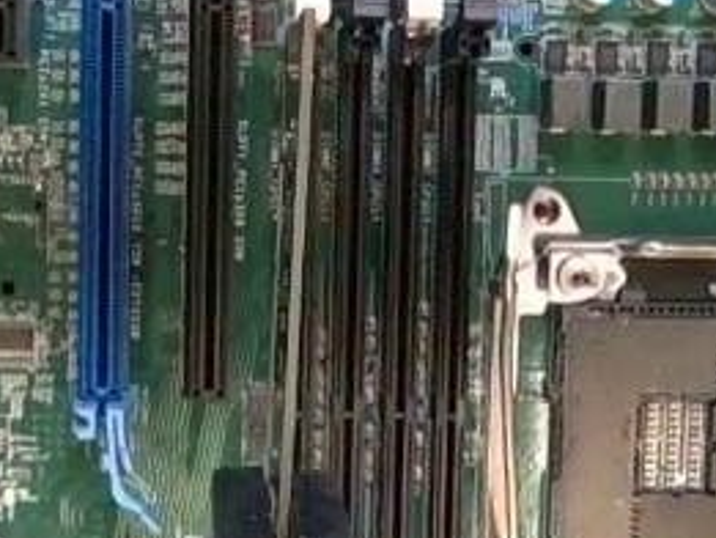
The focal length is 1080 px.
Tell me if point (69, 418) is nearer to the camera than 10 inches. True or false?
True
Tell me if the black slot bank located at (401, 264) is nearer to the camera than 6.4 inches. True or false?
False
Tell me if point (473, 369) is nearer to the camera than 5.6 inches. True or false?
False
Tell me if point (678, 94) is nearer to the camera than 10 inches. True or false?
True
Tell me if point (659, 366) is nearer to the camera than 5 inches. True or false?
False
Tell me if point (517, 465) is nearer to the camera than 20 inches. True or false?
True
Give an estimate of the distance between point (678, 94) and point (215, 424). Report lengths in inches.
~4 inches
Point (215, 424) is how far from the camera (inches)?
~9 inches
